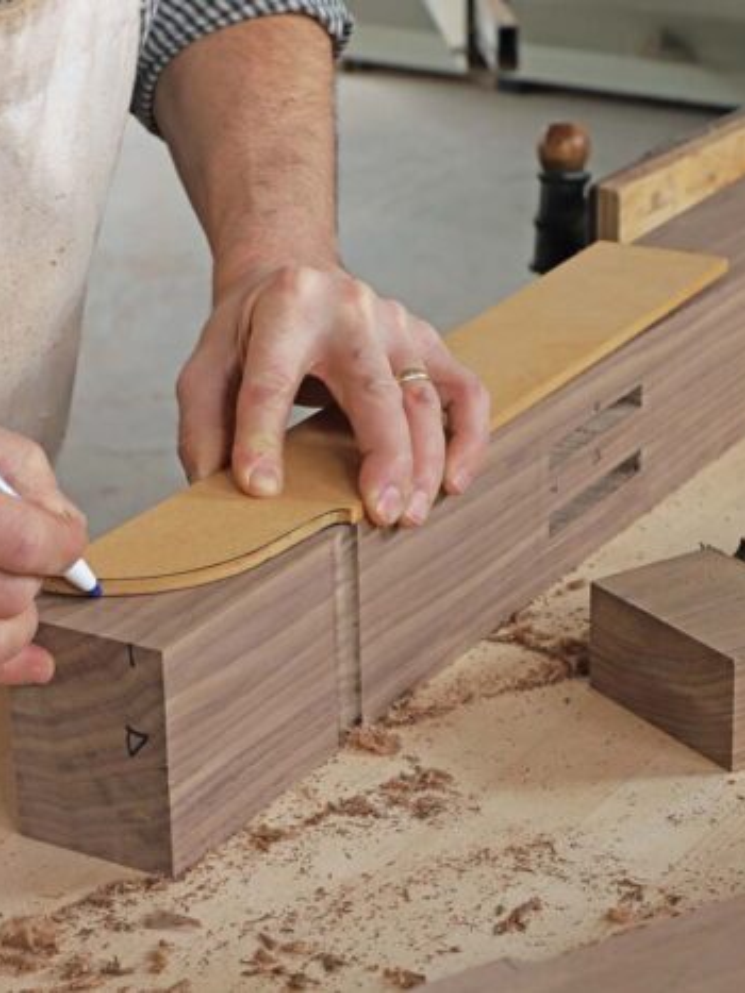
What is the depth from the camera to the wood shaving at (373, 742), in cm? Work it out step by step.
Edges: (347, 733), (401, 747)
Actual size parallel to the image plane ~ 2.3 cm
Size in pixels = sqrt((401 - 347)**2 + (747 - 733)**2) = 56 px
Focal length ~ 3190 px
Distance = focal length * actual size / size in pixels = 3190 * 2.3 / 56 = 131.0 cm
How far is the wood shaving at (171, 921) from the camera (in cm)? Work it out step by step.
Edges: (141, 921), (199, 921)
Actual size parallel to the image plane ~ 2.2 cm
Size in pixels = 199 - 141 = 58 px
Distance = focal length * actual size / size in pixels = 3190 * 2.2 / 58 = 121.0 cm
